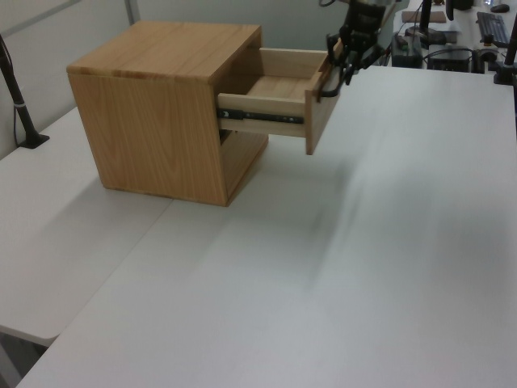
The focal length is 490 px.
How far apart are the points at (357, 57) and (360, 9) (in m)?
0.106
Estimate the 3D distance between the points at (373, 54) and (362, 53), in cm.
2.8
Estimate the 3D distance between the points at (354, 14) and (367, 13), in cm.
2.9
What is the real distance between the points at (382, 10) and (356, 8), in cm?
6.2
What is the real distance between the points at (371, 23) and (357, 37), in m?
0.048
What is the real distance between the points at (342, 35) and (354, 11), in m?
0.056
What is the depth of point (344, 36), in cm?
105.2
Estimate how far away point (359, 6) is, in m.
1.002
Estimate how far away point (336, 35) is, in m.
1.058
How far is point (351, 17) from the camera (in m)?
1.018
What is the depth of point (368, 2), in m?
0.983
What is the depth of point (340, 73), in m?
1.099
